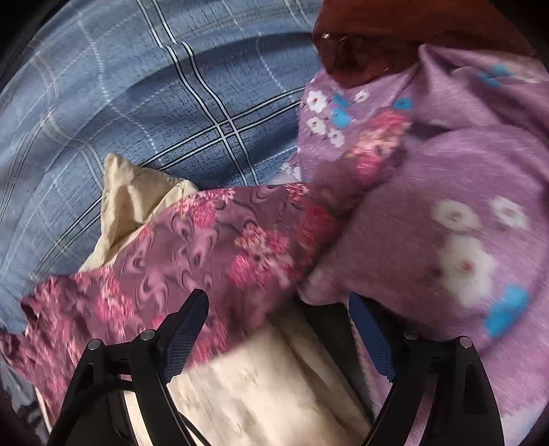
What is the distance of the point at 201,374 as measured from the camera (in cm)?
13.0

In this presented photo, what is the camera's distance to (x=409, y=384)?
0.142 feet

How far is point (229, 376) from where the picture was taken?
12.7 cm

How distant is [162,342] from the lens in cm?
6.8

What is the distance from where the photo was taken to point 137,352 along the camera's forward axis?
5.9 centimetres
